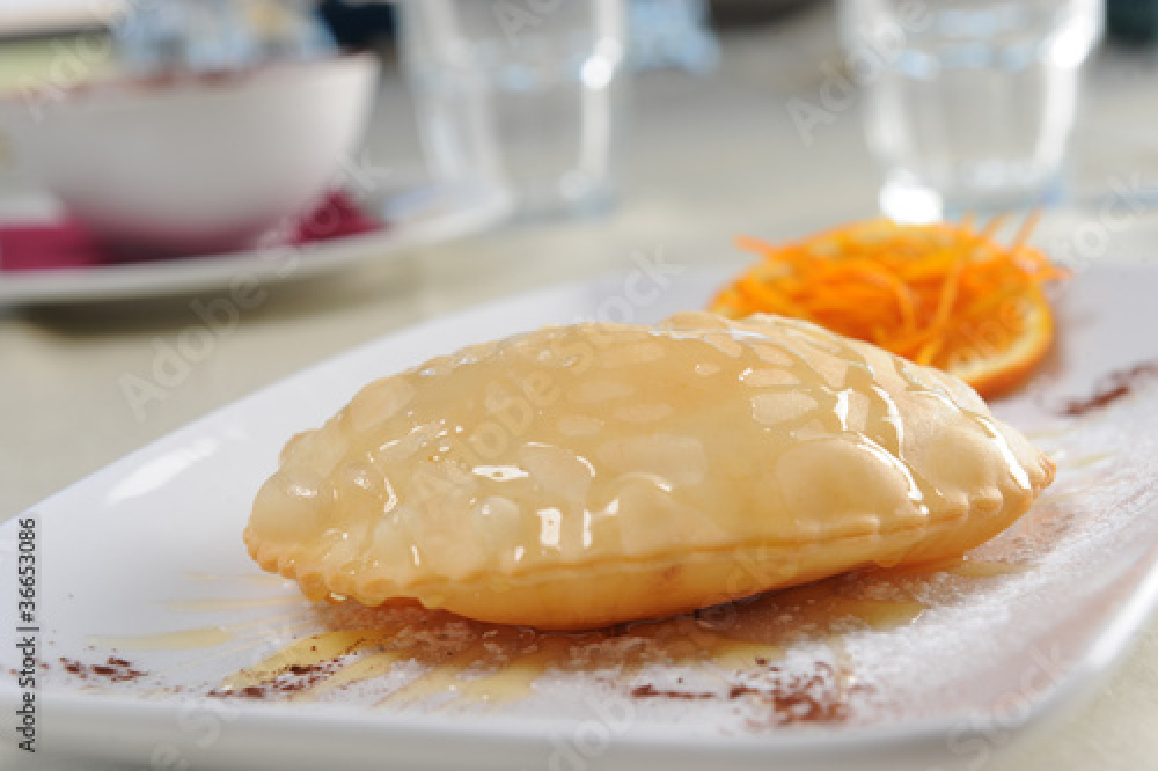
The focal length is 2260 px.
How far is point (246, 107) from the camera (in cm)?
61.4
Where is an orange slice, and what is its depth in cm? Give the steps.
Pixel: (911, 295)
Opposite edges: (744, 272), (1050, 313)
Apparent size = √((1050 - 744)² + (313 - 272)²) = 309 px
Real size ≈ 6.3 cm
Distance from the camera = focal length × real size / apparent size = 2260 × 6.3 / 309 = 46.1 cm
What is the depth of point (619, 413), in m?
0.326
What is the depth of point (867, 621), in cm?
31.1
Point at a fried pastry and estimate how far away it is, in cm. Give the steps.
Pixel: (635, 473)
Opposite edges: (253, 508), (1038, 452)
Apparent size = √((1038 - 253)² + (508 - 452)²) = 787 px
Real size ≈ 11.3 cm
Distance from the camera = focal length × real size / apparent size = 2260 × 11.3 / 787 = 32.4 cm
